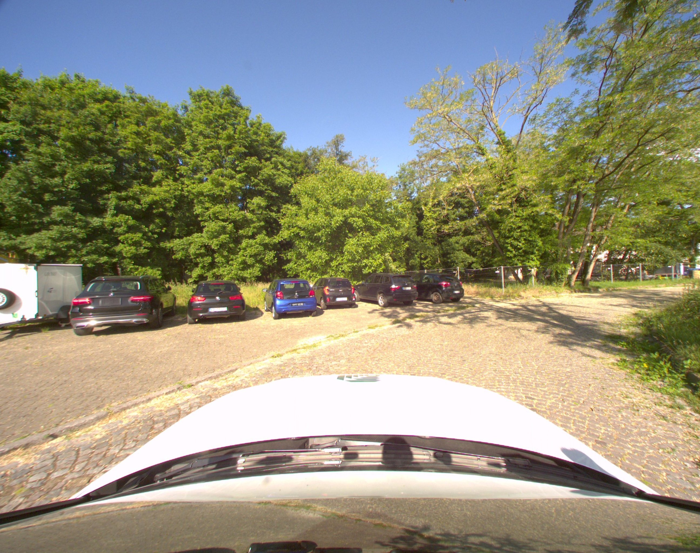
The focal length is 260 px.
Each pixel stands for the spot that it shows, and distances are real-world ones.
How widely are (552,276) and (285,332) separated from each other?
2054cm

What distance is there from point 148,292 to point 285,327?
3999mm

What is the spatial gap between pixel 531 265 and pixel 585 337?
13965mm

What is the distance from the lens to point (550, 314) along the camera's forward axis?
9752 millimetres

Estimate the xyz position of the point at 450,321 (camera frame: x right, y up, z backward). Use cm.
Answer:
(316, -150, -861)

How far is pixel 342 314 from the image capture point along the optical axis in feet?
34.2

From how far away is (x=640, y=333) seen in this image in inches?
260

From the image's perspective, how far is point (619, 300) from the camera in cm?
1340

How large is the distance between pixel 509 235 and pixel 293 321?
16.7 meters

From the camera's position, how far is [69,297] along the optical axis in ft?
29.5

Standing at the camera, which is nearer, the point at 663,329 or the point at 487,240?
the point at 663,329

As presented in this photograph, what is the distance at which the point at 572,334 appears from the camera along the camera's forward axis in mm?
6543

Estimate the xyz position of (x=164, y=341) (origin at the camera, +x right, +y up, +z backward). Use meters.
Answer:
(-4.68, -1.61, -6.43)

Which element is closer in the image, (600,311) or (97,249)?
(600,311)

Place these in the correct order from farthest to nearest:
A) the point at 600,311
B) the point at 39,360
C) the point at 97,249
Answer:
the point at 97,249
the point at 600,311
the point at 39,360

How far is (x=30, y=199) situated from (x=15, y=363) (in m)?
17.4

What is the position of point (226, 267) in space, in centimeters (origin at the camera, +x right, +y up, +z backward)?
(-1047, 59, -2136)

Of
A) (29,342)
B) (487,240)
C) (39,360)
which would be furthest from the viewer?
(487,240)

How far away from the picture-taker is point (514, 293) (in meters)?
16.6

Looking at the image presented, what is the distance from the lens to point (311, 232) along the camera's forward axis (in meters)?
20.6

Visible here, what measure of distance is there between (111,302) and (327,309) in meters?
7.41

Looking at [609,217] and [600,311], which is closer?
[600,311]

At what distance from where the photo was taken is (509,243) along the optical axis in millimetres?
18757
